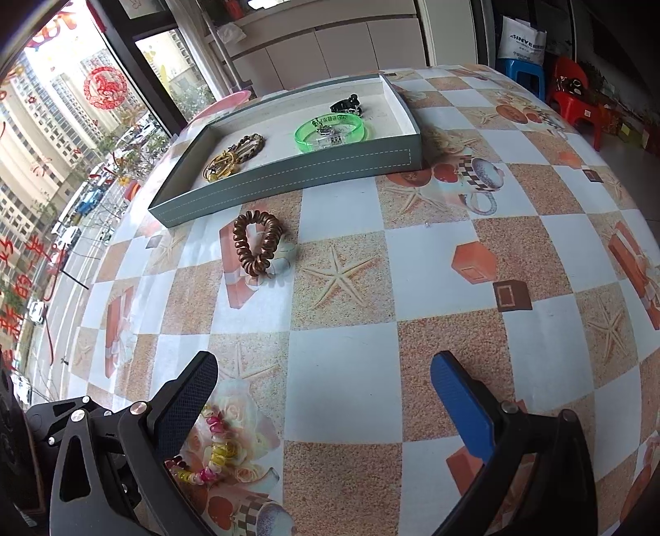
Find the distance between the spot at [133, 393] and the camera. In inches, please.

6.3 in.

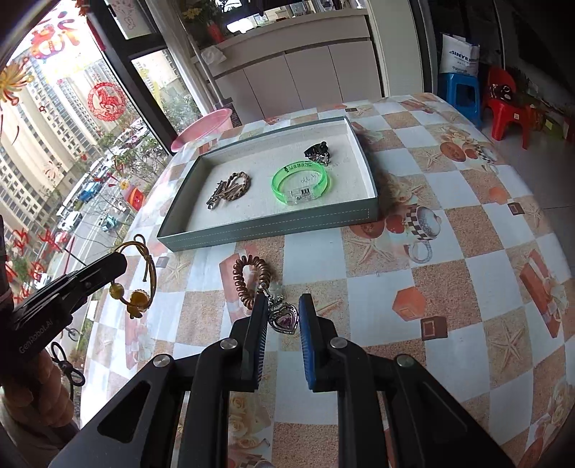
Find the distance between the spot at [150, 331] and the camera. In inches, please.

9.2 in.

